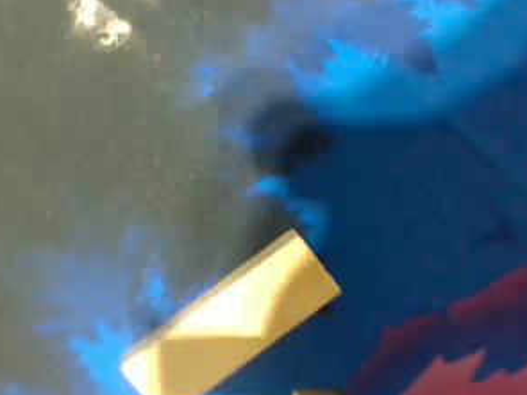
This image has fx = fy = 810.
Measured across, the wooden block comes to 3cm.
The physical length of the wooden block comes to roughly 8cm.
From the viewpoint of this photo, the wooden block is 28cm away.
